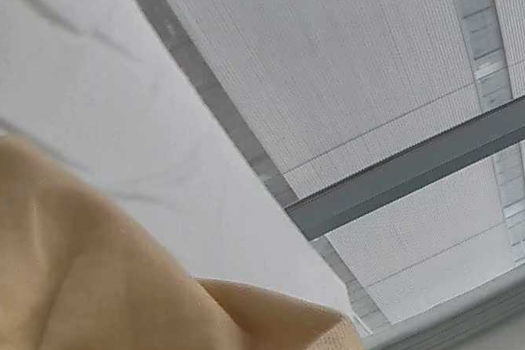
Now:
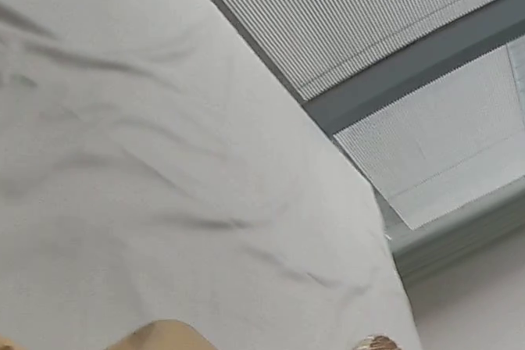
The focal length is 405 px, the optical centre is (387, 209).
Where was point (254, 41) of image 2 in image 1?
[248, 147]
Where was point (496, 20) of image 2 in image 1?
[468, 139]
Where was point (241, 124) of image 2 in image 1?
[233, 237]
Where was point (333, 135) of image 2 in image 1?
[315, 236]
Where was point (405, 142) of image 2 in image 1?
[382, 245]
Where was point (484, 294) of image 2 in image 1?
out of view
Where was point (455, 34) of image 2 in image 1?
[431, 150]
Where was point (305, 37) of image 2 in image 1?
[295, 147]
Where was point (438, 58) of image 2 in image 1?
[414, 173]
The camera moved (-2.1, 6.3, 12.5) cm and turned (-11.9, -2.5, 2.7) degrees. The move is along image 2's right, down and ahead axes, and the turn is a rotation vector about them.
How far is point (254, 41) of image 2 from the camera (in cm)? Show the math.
Same point in image 1: (248, 147)
Lens distortion: too large to triangulate
Depth by eye ≈ 121.7 cm
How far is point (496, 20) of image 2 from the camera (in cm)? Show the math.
Same point in image 1: (468, 139)
Lens distortion: too large to triangulate
Depth by eye ≈ 131.7 cm
